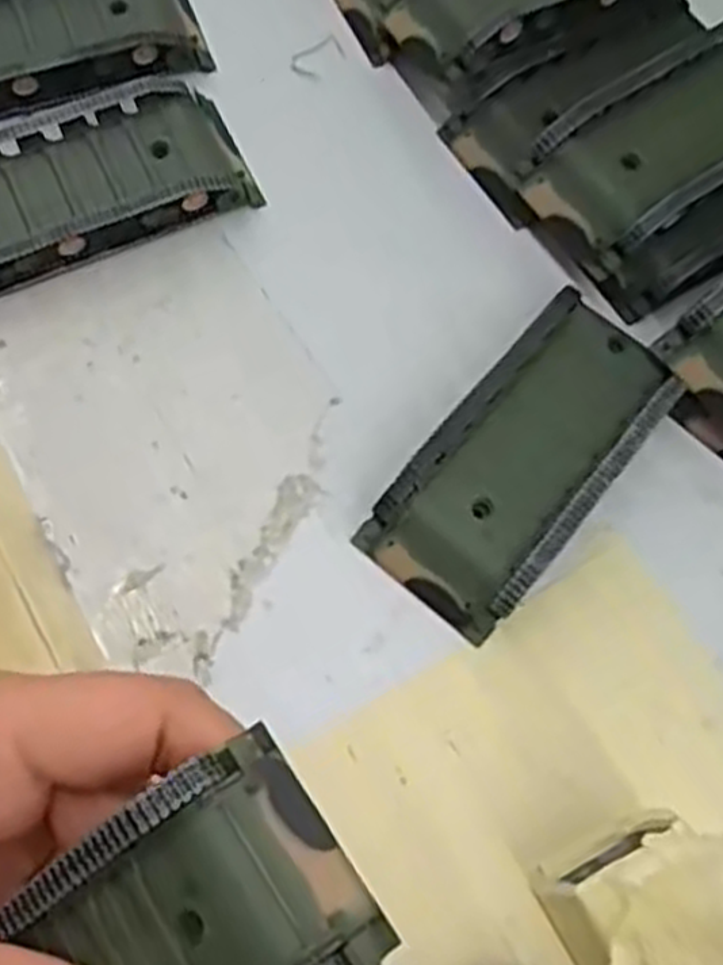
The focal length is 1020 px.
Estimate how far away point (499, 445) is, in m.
0.266
